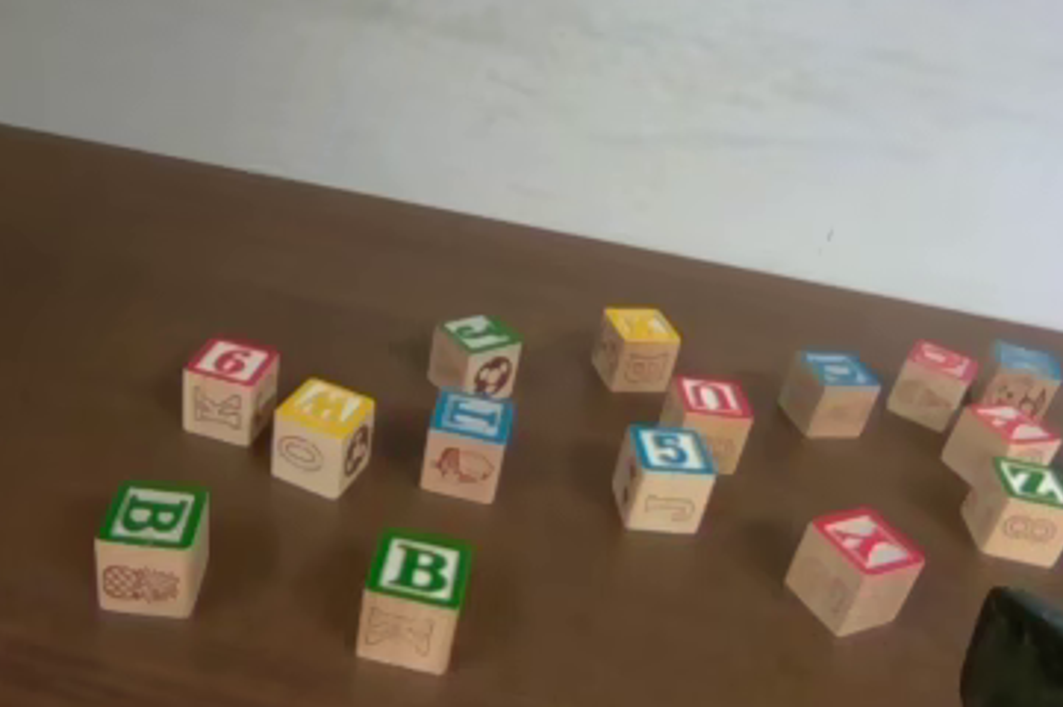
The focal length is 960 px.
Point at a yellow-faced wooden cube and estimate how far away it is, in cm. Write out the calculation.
Position in the image: (328, 416)
Endpoints: (303, 488), (340, 388)
Size in pixels = √((340 − 303)² + (488 − 388)²) = 107 px
Real size ≈ 4.1 cm
Distance from the camera = focal length × real size / size in pixels = 960 × 4.1 / 107 = 36.8 cm
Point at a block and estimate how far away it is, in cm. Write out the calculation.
Position in the image: (858, 564)
Endpoints: (815, 613), (888, 528)
Size in pixels = √((888 − 815)² + (613 − 528)²) = 112 px
Real size ≈ 4.0 cm
Distance from the camera = focal length × real size / size in pixels = 960 × 4.0 / 112 = 34.3 cm
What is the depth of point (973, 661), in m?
0.086
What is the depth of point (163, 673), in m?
0.289
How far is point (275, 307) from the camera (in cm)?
49.2
